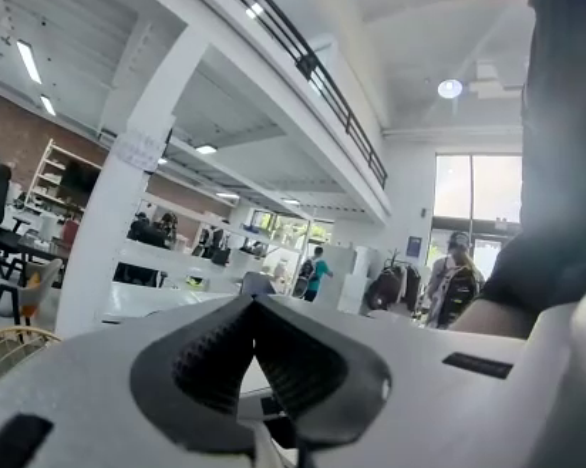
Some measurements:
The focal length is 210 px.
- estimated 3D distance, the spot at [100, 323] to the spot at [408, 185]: 599 cm
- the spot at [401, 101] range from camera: 501 cm
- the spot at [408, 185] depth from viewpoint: 506 cm
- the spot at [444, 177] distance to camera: 485 cm
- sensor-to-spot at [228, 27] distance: 112 cm
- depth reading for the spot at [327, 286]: 524 cm
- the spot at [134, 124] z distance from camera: 87 cm
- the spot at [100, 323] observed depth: 98 cm
